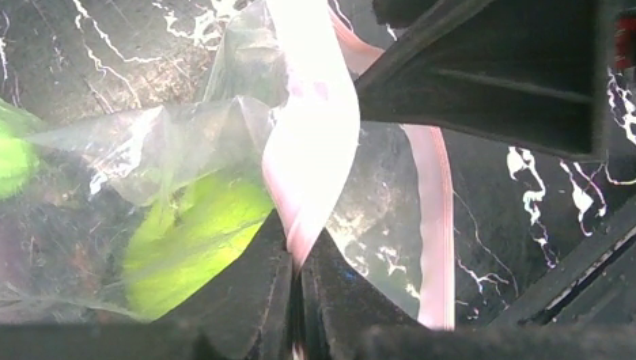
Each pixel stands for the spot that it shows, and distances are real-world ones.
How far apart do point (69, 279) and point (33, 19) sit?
0.496ft

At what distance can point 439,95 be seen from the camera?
18.1 cm

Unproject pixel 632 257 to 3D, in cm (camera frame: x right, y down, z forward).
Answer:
(23.6, 5.8, 44.7)

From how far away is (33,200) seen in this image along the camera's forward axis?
283mm

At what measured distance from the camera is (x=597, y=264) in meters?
0.44

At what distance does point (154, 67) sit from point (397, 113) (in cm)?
20.6

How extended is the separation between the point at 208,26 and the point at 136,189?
0.12 m

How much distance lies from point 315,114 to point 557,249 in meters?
0.36

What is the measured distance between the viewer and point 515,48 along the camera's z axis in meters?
0.16

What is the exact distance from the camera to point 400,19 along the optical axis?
0.747 ft

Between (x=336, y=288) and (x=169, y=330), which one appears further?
(x=336, y=288)

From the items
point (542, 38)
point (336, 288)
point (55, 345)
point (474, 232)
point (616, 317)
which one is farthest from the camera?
point (616, 317)

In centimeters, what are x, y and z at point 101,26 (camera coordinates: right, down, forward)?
(-12.8, -9.1, 34.0)

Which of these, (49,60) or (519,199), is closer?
(49,60)

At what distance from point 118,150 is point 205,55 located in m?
0.09

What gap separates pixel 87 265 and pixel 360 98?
0.608 ft

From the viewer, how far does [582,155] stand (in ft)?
0.55

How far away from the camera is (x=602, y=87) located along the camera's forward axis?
15.0 cm

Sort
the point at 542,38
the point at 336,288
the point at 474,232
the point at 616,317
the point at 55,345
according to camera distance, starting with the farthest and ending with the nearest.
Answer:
1. the point at 616,317
2. the point at 474,232
3. the point at 542,38
4. the point at 336,288
5. the point at 55,345

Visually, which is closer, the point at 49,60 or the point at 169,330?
the point at 169,330

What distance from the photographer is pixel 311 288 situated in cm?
9.6

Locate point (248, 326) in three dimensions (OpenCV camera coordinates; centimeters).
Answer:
(-0.9, 1.9, 7.8)

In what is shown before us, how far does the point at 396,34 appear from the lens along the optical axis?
395 millimetres
